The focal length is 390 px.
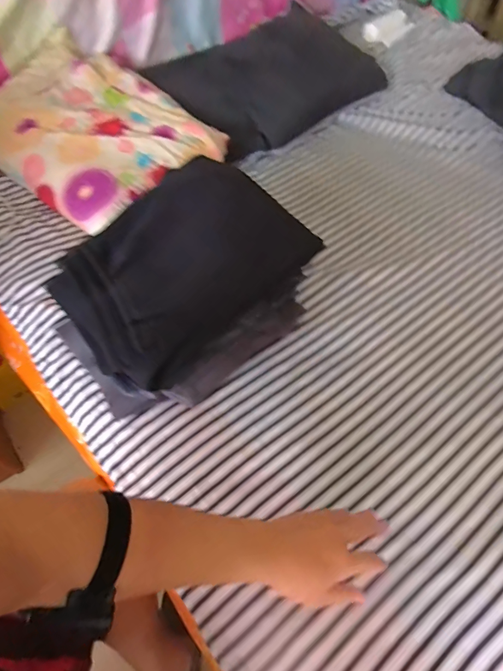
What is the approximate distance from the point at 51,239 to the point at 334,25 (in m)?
1.088

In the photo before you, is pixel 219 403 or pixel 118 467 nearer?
pixel 118 467

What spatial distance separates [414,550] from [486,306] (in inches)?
17.87

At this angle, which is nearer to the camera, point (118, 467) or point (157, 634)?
point (118, 467)

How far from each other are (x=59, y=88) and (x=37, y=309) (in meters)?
0.573

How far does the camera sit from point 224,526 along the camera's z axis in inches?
14.86

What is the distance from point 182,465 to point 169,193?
39.5 cm

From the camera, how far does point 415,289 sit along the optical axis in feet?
2.507

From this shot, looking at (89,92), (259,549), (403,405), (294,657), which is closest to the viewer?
(259,549)

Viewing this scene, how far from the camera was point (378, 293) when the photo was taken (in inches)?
29.95

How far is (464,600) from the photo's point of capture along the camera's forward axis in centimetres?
46.6

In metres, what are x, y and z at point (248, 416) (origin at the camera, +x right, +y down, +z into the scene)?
(-0.004, 0.124, 0.599)

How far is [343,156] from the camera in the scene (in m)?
0.975

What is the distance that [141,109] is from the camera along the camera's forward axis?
0.870 meters

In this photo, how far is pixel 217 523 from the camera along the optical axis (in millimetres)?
377

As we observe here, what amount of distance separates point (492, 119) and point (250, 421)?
974 mm

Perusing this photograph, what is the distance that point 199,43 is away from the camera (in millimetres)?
1116

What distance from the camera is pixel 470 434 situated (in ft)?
1.920

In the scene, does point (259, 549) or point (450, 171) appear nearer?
point (259, 549)

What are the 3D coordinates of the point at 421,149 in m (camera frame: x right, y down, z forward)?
(0.414, -0.452, 0.981)

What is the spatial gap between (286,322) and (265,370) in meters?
0.092

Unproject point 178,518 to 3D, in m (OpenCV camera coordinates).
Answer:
(-0.068, 0.171, 0.363)

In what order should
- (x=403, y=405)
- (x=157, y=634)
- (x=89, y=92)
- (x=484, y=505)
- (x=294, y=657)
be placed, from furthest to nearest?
(x=89, y=92)
(x=157, y=634)
(x=403, y=405)
(x=484, y=505)
(x=294, y=657)
